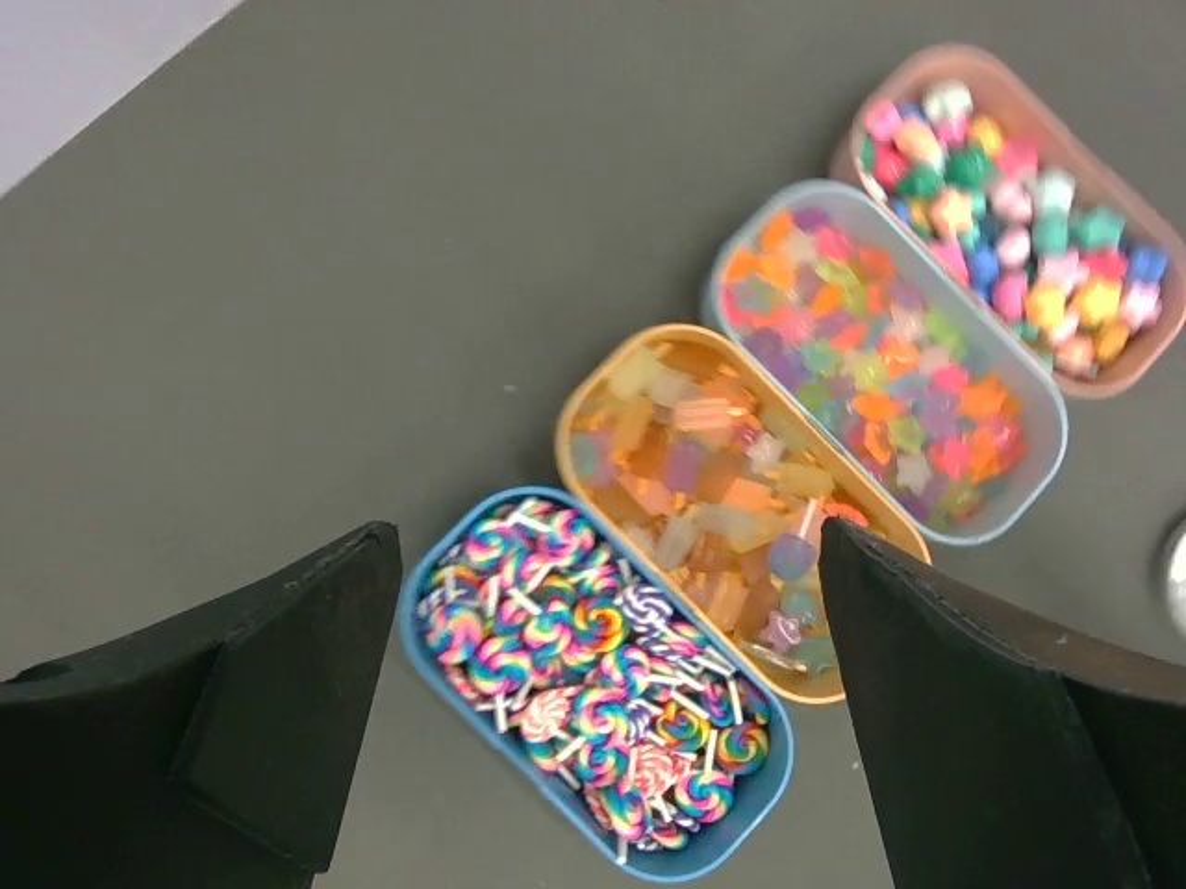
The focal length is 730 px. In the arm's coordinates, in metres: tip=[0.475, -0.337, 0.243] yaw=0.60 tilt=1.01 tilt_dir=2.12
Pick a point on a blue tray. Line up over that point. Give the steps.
Blue tray: pixel (760, 788)
Spot straight below the gripper: (583, 542)
Gap right in the image ~ 0.083 m
Gap up in the image ~ -0.114 m
Image right, in the arm's axes = (cos(yaw), sin(yaw)) = (cos(0.60), sin(0.60)) = (0.825, 0.565)
Image up, in the arm's axes = (-sin(yaw), cos(yaw)) = (-0.565, 0.825)
Move = gap right * image right + gap up * image up = 0.083 * (0.825, 0.565) + (-0.114) * (-0.565, 0.825) = (0.133, -0.047) m
New position = tip + move = (0.475, -0.337) + (0.133, -0.047) = (0.608, -0.384) m
Distance to move = sqrt(0.133**2 + (-0.047)**2) = 0.141 m
Lined up to begin with (within 0.02 m)? 0.141 >= 0.02, so no
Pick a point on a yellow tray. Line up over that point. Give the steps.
Yellow tray: pixel (808, 689)
Spot straight below the gripper: (583, 542)
Gap right in the image ~ 0.106 m
Gap up in the image ~ -0.069 m
Image right, in the arm's axes = (cos(yaw), sin(yaw)) = (cos(0.60), sin(0.60)) = (0.825, 0.565)
Image up, in the arm's axes = (-sin(yaw), cos(yaw)) = (-0.565, 0.825)
Move = gap right * image right + gap up * image up = 0.106 * (0.825, 0.565) + (-0.069) * (-0.565, 0.825) = (0.126, 0.003) m
New position = tip + move = (0.475, -0.337) + (0.126, 0.003) = (0.601, -0.334) m
Distance to move = sqrt(0.126**2 + 0.003**2) = 0.126 m
Lined up to begin with (within 0.02 m)? 0.126 >= 0.02, so no
